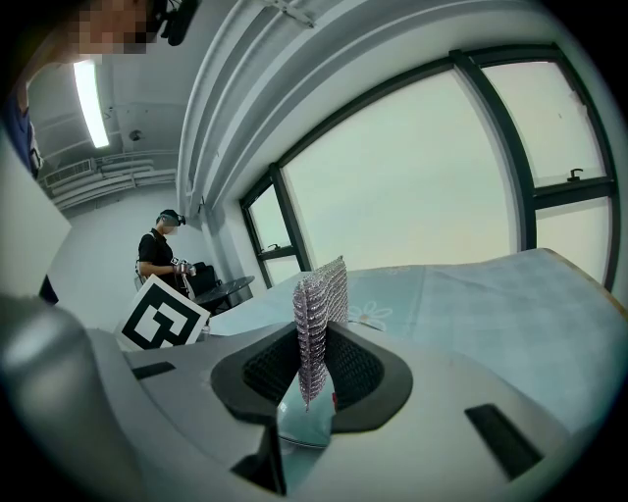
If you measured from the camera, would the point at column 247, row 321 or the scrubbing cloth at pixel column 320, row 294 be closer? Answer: The scrubbing cloth at pixel column 320, row 294 is nearer the lens.
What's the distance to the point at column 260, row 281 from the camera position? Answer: Its depth is about 2.119 meters.
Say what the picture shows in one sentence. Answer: The picture shows a gripper pinching a shiny, ridged piece of fabric-like material near a light blue covered table in a white room with large windows.
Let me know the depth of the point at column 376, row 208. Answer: The point at column 376, row 208 sits about 0.940 meters away.
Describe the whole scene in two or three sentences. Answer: A fisheye view shows a gripper with black, textured fingers holding a shiny, pinkish-grey piece of material over a surface with a light blue covering. Large dark-framed windows line one side of a white room with pipes along the ceiling. A person in a black top and cap stands in the background, and part of another person is visible at the upper left.
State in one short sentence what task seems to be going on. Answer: A gripper is holding up a piece of shiny, textured mesh-like cloth.
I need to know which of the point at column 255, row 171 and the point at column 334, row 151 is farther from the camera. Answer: It's the point at column 255, row 171.
